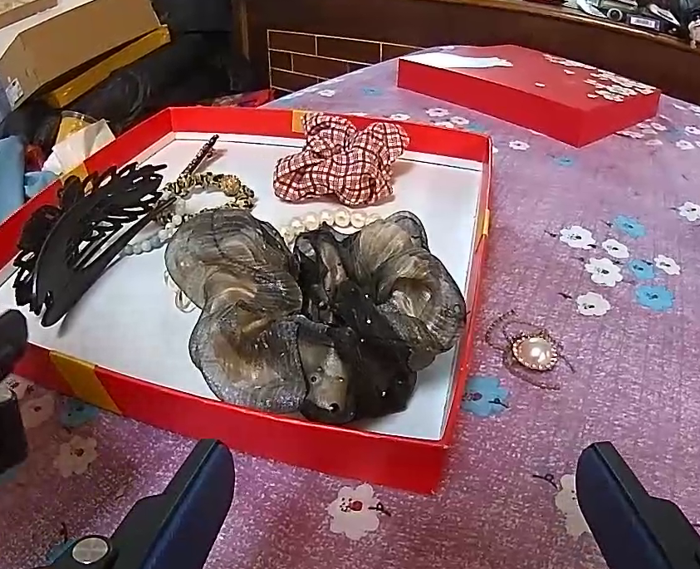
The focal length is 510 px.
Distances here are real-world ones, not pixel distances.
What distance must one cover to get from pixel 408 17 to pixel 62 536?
99.5 cm

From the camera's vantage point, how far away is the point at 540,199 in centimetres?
32.7

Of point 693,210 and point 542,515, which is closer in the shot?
point 542,515

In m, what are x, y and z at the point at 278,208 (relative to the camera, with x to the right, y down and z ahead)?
(-0.043, -0.045, 0.299)

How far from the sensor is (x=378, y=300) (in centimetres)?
18.6

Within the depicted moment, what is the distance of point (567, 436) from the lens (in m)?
0.173

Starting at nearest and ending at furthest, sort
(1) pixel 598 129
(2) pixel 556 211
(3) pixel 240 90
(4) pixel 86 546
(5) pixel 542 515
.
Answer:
(4) pixel 86 546 → (5) pixel 542 515 → (2) pixel 556 211 → (1) pixel 598 129 → (3) pixel 240 90

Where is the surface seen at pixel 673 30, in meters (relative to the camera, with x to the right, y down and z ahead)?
(0.524, -0.438, 0.649)

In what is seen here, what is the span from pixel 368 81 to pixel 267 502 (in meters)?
0.496

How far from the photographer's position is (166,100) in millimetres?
1030

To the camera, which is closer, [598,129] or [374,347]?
[374,347]

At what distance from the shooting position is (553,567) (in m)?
0.132

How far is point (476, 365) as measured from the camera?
0.206m

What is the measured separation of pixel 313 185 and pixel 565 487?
0.209m

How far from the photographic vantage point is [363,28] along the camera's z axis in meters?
0.980

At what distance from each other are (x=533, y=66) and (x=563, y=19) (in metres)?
0.314

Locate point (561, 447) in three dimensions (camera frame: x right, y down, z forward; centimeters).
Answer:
(7.7, 6.0, 17.0)

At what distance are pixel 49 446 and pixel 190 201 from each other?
0.179 metres

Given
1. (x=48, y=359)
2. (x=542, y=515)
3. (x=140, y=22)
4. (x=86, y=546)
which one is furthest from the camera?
(x=140, y=22)

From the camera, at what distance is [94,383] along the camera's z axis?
17.3cm

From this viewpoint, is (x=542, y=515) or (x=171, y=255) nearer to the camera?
(x=542, y=515)

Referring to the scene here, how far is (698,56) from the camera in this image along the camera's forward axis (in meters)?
0.633

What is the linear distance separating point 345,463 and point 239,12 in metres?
1.371
